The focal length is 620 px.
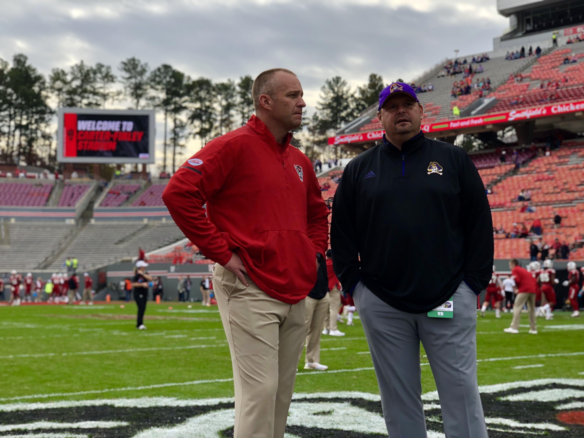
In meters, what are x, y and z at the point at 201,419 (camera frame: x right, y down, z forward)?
(-0.79, 1.76, 5.43)

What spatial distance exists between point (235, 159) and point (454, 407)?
5.61ft

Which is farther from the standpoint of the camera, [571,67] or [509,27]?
[509,27]

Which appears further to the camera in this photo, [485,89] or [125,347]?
[485,89]

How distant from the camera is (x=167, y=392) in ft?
22.6

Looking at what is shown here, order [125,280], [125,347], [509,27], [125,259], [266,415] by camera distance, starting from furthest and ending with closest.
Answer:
[509,27], [125,259], [125,280], [125,347], [266,415]

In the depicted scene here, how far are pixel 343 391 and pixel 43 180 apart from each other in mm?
54138

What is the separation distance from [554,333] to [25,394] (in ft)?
36.5

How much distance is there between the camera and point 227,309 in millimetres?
3240

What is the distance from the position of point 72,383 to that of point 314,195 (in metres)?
5.42

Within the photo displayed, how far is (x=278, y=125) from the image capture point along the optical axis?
350 cm

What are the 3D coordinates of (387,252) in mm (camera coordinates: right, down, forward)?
(499, 173, 3246)

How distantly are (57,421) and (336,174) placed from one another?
10.8 ft

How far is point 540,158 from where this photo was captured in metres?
34.5

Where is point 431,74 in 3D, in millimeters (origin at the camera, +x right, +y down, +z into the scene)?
(11338, -11714, 50344)

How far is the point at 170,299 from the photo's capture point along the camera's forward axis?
35.9m

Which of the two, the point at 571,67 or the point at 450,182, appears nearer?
the point at 450,182

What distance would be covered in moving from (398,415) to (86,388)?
16.8 ft

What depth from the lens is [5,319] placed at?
2081 cm

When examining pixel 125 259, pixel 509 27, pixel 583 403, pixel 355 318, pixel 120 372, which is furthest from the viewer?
pixel 509 27

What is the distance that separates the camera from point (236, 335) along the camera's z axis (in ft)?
10.5

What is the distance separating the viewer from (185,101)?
69.4 metres

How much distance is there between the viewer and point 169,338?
44.3 ft
